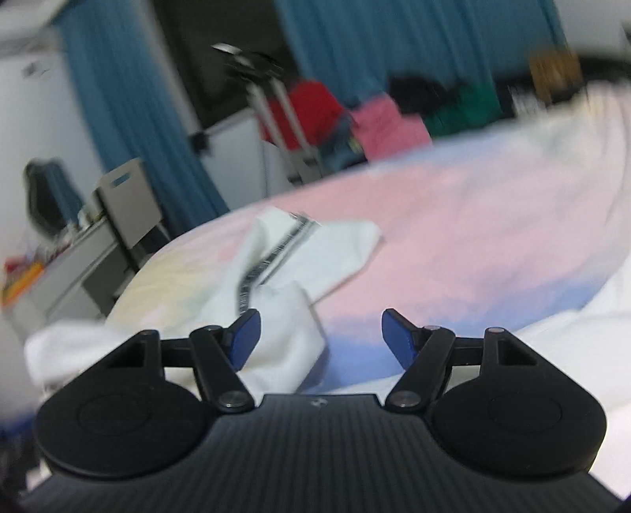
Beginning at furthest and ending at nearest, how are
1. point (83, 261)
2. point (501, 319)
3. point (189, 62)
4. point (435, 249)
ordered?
point (189, 62) → point (83, 261) → point (435, 249) → point (501, 319)

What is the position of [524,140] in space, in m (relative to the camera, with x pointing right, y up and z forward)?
(0.357, 0.194, 0.406)

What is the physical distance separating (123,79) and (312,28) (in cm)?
128.4

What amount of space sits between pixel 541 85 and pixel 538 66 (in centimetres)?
10.7

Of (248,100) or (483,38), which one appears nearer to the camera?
(483,38)

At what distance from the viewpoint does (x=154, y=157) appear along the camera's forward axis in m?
1.68

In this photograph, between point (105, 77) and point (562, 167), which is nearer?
point (562, 167)

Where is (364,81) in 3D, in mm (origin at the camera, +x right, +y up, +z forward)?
(227, 886, 1359)

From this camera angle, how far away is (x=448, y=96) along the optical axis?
1.05 meters

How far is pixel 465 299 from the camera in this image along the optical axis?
0.23 metres

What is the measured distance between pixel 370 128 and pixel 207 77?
1135 mm

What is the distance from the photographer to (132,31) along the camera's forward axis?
1.21 meters

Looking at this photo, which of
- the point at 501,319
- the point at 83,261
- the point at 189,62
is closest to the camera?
the point at 501,319

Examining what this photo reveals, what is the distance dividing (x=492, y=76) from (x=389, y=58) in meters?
0.58

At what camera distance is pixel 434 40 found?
1190 mm

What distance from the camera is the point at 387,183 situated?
45.2 centimetres

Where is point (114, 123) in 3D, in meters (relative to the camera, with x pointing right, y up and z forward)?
(-1.444, 0.887, 1.555)

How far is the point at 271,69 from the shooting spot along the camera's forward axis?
1.16m

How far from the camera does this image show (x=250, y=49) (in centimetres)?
142.1

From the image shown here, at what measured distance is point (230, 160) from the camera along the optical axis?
5.837 ft

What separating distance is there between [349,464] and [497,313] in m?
0.21

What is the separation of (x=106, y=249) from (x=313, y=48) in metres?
1.50
